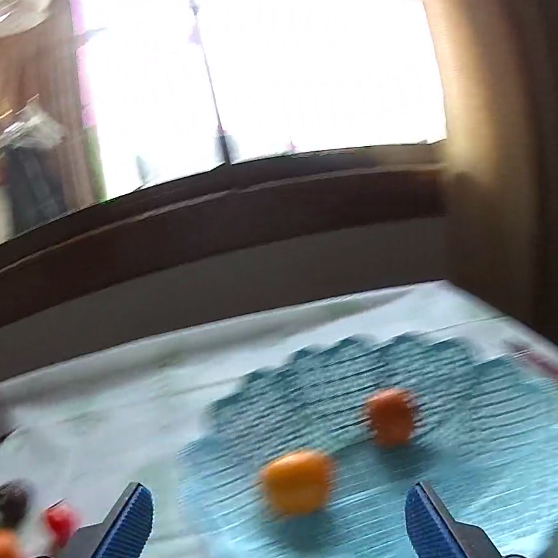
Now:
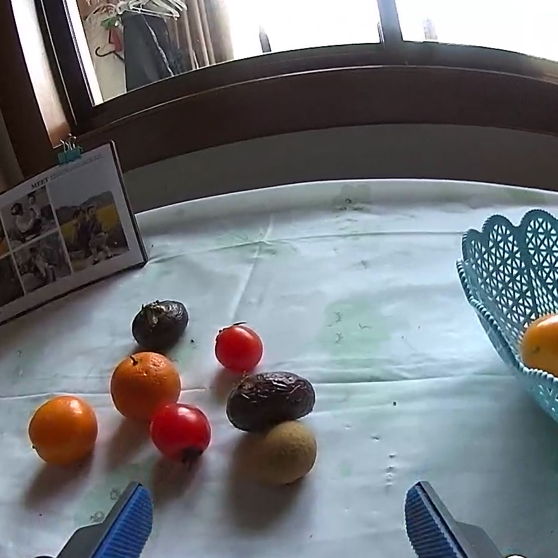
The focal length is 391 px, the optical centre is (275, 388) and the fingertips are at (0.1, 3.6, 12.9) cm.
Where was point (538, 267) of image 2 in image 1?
[300, 407]
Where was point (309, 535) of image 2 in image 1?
out of view
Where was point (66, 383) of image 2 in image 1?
out of view
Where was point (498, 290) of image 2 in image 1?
[251, 445]
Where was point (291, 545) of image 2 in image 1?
out of view
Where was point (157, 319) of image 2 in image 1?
[7, 499]
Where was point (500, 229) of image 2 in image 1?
[254, 384]
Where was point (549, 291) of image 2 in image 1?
[315, 426]
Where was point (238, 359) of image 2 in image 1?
[58, 532]
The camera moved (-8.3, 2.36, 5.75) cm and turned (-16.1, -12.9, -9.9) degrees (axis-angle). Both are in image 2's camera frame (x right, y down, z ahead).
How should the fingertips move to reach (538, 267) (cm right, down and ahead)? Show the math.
In image 1: (300, 407)
Lens distortion: too large to triangulate
Estimated depth ≈ 20.9 cm
Right of the camera ≈ 17.6 cm
Down from the camera ≈ -8.1 cm
From the fingertips = (right, down, depth) - fingertips = (17.6, -8.1, 20.9) - (0.1, 3.6, 12.9) = (17.5, -11.7, 8.0) cm
Between the fingers? no
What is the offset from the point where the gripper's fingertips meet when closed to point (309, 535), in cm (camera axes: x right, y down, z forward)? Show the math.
In image 1: out of view, so can't triangulate
Estimated depth ≈ 14.8 cm
Right of the camera ≈ 1.4 cm
Down from the camera ≈ 5.9 cm
From the fingertips = (right, down, depth) - fingertips = (1.4, 5.9, 14.8) - (0.1, 3.6, 12.9) = (1.3, 2.3, 1.9) cm
Between the fingers? no
